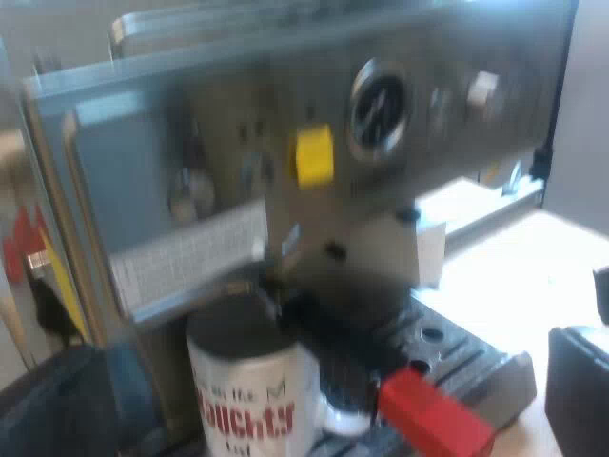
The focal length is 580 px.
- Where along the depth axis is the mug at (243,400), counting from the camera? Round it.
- 34 centimeters
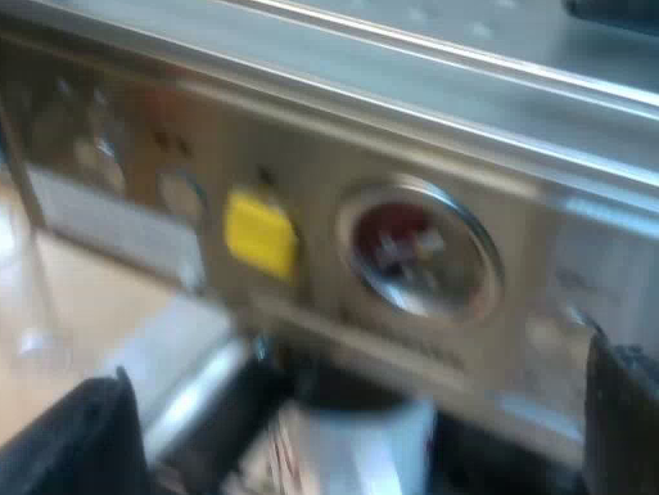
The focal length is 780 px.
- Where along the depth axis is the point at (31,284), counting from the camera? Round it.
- 49 centimeters
